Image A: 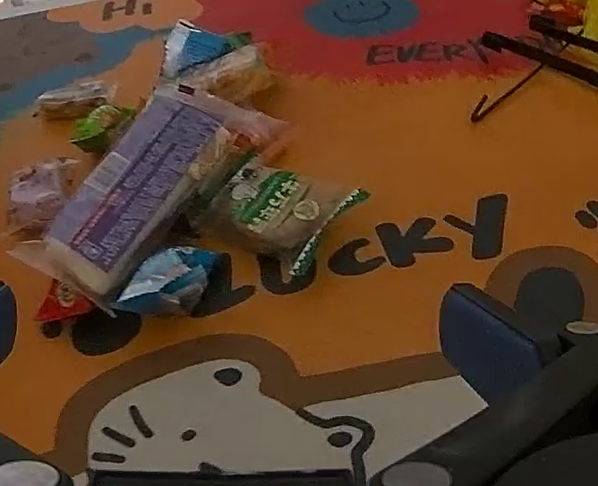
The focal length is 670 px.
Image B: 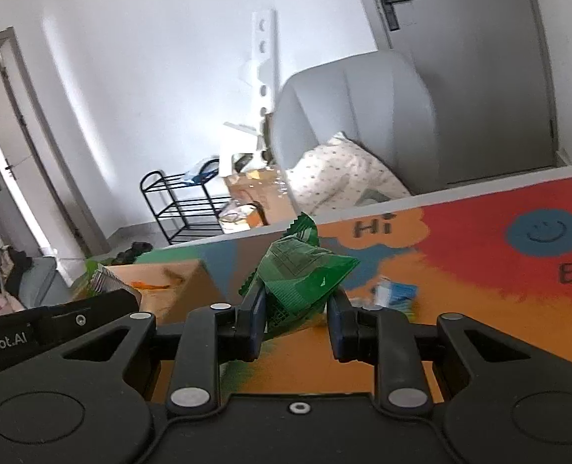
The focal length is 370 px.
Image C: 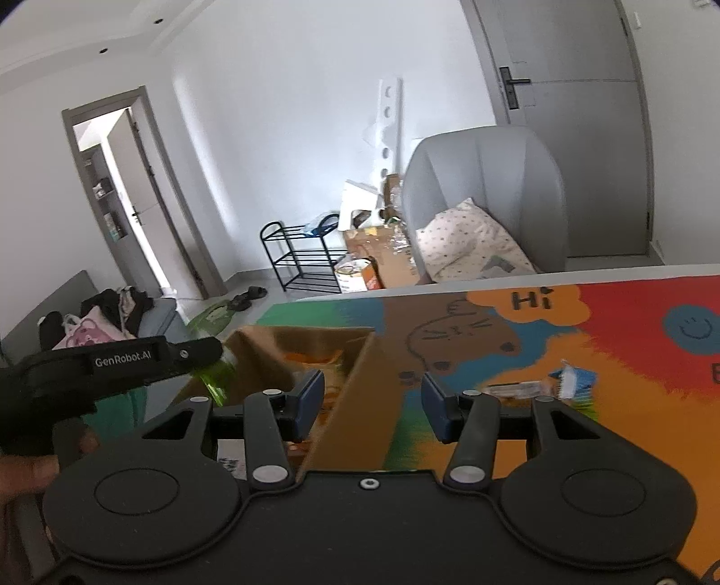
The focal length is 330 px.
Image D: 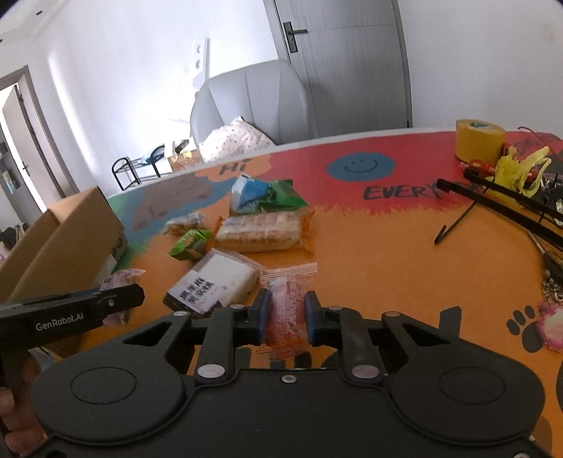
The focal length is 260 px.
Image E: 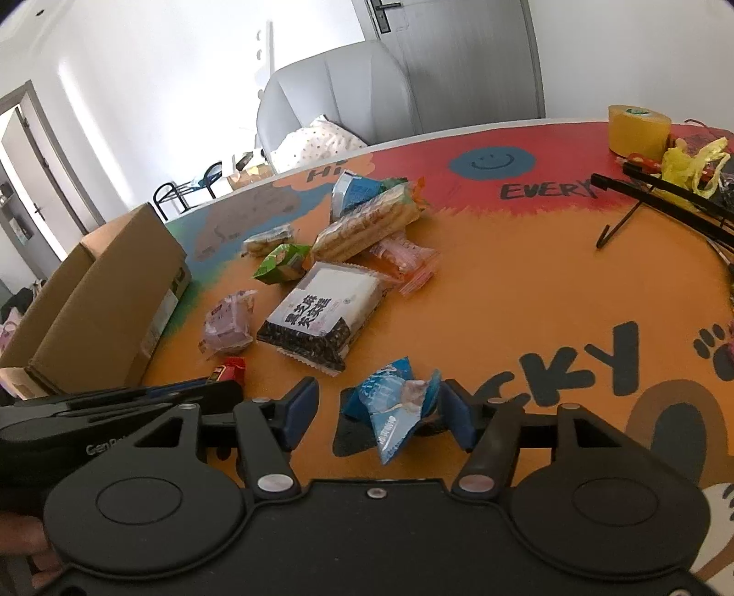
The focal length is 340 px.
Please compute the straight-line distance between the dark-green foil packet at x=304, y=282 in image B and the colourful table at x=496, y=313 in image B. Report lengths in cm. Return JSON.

{"estimate_cm": 23.8}

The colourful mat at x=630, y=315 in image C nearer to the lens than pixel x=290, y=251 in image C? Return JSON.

{"estimate": true}

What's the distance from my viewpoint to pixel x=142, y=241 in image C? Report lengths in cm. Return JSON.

{"estimate_cm": 308.5}

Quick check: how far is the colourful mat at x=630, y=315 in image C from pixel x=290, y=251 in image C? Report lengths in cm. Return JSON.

{"estimate_cm": 236.1}

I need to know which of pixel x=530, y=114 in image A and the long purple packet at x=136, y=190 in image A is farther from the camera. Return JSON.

{"estimate": "pixel x=530, y=114 in image A"}

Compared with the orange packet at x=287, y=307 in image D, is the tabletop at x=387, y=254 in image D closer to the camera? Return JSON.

{"estimate": false}

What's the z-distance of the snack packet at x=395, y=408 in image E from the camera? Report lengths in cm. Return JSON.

{"estimate_cm": 12.5}

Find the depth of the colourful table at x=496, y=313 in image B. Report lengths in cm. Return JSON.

{"estimate_cm": 28.0}

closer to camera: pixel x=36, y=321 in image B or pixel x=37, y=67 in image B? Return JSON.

{"estimate": "pixel x=36, y=321 in image B"}

